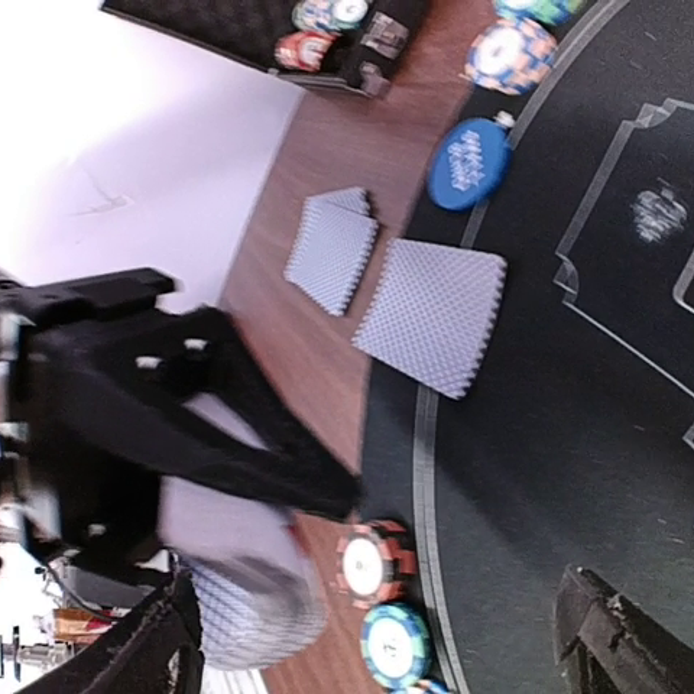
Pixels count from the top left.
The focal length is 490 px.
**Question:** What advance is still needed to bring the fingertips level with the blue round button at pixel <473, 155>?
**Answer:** 6.8in

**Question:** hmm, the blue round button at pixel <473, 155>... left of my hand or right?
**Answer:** right

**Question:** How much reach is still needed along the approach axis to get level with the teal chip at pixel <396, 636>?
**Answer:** 2.2in

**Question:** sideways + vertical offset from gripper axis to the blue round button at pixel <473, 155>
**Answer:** right by 1.8in, up by 3.2in

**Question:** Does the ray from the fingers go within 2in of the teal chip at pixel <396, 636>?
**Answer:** no

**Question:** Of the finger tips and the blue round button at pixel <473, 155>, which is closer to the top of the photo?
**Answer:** the blue round button at pixel <473, 155>

